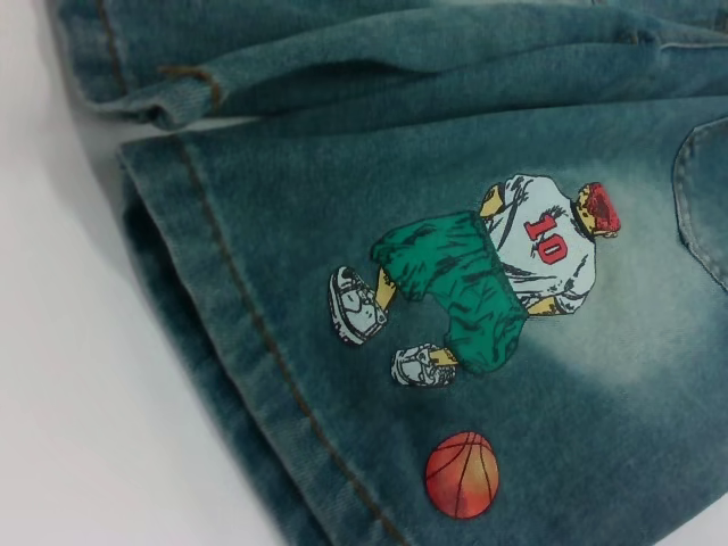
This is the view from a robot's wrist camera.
- quick q: point (596, 236) farther from cam than point (369, 294)?
[1] No [2] Yes
- 2
- Let me know the depth of point (510, 209).
[1] 161 mm [2] 95 mm [3] 273 mm
- 3
- Estimate depth: point (509, 315).
[1] 116 mm [2] 257 mm [3] 78 mm [4] 173 mm
- 2
- Assess if point (598, 217) is at a larger distance from the camera than point (124, 514).
[1] No [2] Yes
- 2
- Depth to point (571, 261), please.
[1] 140 mm [2] 597 mm [3] 289 mm [4] 68 mm
- 3
- How far would I have to move to get from point (571, 261) to point (509, 315) in a straight line?
[1] 50 mm [2] 21 mm [3] 33 mm
- 1
- What's the distance between point (369, 294) and point (598, 217)?
[1] 133 mm [2] 227 mm
- 1
